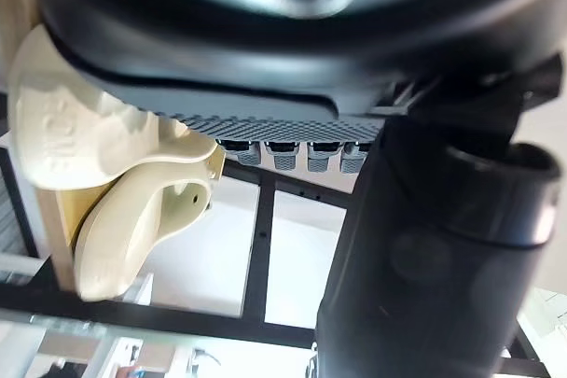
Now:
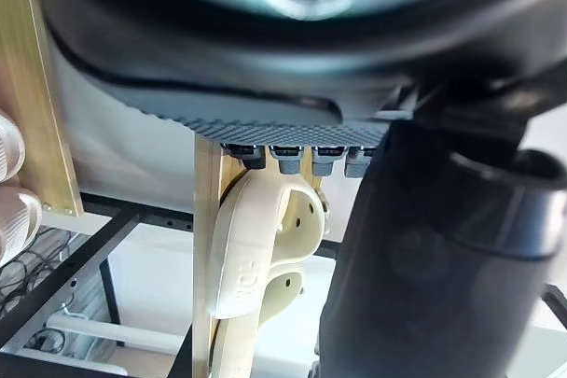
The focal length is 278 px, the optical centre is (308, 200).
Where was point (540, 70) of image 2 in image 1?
on the gripper
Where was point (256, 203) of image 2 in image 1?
hidden
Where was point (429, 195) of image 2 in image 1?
on the gripper
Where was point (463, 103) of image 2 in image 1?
on the gripper
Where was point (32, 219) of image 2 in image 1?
out of view
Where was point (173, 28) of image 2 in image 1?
on the gripper
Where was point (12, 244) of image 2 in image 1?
out of view
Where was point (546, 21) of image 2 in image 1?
on the gripper
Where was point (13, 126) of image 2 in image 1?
out of view
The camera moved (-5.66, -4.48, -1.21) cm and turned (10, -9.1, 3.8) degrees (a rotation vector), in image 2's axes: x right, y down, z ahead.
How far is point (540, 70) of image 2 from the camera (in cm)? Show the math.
Same point in image 1: it moves with the camera, so can't triangulate
Estimated depth ≈ 4.5 cm
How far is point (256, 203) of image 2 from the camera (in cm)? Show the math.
Same point in image 1: hidden, so can't triangulate
Estimated depth ≈ 15.0 cm
